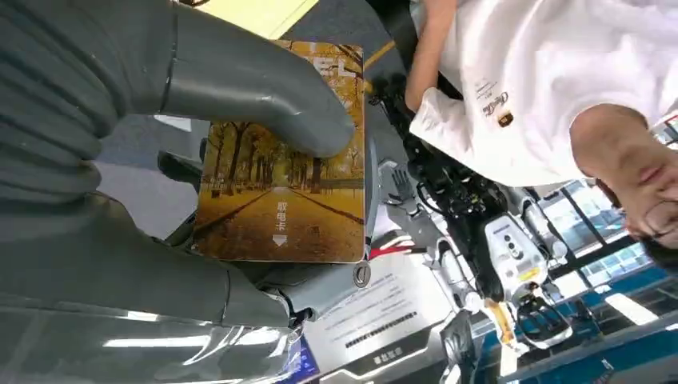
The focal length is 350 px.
> Compute the depth of the surface at (x=414, y=316) in camera coordinates. A rough figure will do.
Roughly 6.9 m
> Tell me how far it is between the surface at (x=496, y=260) and the surface at (x=363, y=329). A rough figure will do.
Roughly 5.9 m
> Tell me the distance between the camera and the surface at (x=414, y=366). A rough figure will do.
Roughly 6.7 m
> Which of the two, the surface at (x=384, y=128) or the surface at (x=417, y=194), is further from the camera?
The surface at (x=384, y=128)
> Which sits further from the lens, the surface at (x=363, y=329) or the surface at (x=496, y=260)?
The surface at (x=363, y=329)
